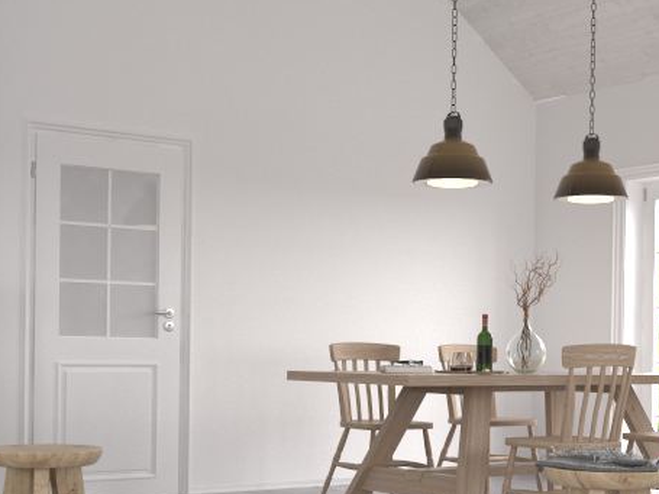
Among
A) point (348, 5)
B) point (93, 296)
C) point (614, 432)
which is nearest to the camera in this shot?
point (614, 432)

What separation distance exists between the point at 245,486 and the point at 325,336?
1.07 m

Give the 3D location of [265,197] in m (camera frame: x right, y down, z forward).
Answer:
(-0.38, -0.29, 7.87)

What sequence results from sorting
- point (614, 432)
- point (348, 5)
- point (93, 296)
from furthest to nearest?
point (348, 5)
point (93, 296)
point (614, 432)

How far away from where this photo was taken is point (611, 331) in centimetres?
845

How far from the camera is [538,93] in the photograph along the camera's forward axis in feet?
29.9

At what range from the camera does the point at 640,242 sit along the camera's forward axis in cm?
856

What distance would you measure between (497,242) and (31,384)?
3.48 m

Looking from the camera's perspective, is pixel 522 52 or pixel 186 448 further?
pixel 522 52

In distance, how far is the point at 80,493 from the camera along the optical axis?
4.81 m

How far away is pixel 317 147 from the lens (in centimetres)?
811

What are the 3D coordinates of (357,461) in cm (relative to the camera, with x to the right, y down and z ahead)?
(18, 137, 814)

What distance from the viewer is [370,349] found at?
7.39m

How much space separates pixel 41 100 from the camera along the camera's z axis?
709 centimetres

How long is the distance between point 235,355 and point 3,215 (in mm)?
1608

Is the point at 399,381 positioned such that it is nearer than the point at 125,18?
Yes

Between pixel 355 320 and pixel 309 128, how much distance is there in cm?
124

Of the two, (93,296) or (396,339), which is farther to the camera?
(396,339)

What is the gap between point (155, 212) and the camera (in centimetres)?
747

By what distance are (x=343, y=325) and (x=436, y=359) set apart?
798mm

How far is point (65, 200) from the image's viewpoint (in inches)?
282

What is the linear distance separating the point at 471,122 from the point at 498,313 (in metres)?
1.33

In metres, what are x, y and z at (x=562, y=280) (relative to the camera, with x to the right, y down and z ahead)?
(1.62, 0.23, 8.87)
